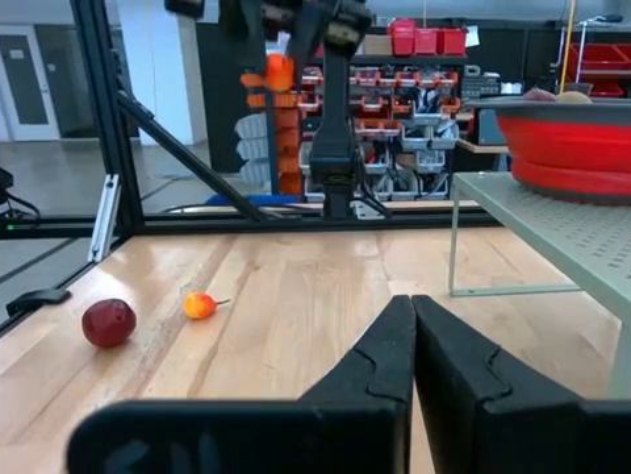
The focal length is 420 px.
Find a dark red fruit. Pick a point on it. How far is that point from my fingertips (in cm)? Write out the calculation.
Where the fingertips would meet: at (408, 310), depth ≈ 10.9 cm
Dark red fruit: at (109, 321), depth ≈ 40.8 cm
Forward = object depth - fingertip depth = 40.8 - 10.9 = 29.9 cm
Right of the fingertips ≈ -26.2 cm
Down from the fingertips ≈ 6.2 cm
Straight-line distance = sqrt(forward^2 + right^2 + down^2) = sqrt(29.9^2 + (-26.2)^2 + 6.2^2) = 40.2 cm
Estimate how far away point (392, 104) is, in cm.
240.1
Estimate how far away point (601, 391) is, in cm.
36.2
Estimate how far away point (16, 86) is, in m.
4.679
